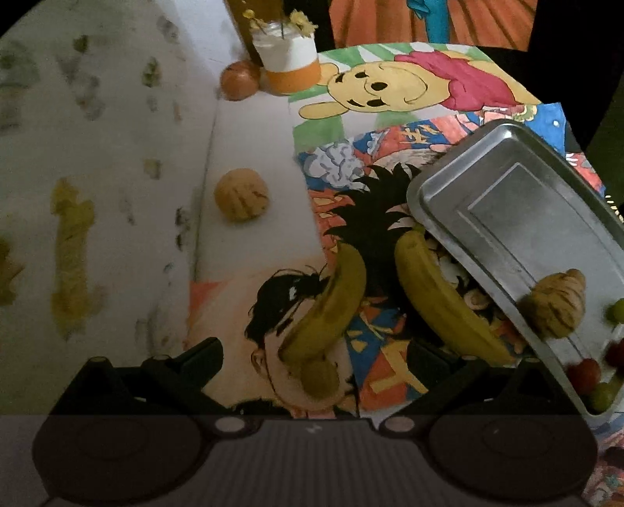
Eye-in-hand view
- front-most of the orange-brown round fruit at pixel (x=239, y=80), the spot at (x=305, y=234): The spot at (x=305, y=234).
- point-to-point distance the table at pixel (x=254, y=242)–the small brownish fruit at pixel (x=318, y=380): 14.5 cm.
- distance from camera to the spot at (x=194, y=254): 27.2 cm.
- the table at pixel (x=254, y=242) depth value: 27.4 cm.
